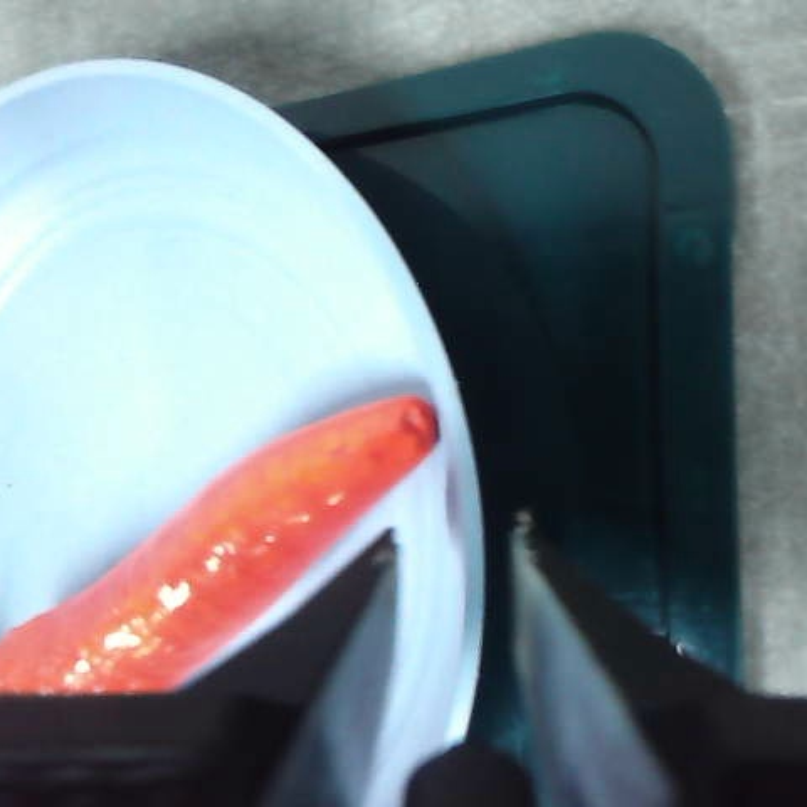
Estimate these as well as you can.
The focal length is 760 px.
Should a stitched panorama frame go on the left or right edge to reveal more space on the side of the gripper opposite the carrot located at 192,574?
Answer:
Right.
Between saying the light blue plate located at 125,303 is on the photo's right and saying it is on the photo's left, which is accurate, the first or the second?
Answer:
The second.
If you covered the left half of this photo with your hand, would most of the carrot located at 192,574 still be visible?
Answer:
No.
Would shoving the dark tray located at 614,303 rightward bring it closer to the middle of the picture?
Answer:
No.
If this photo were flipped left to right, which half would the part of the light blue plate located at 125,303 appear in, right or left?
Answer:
Right.
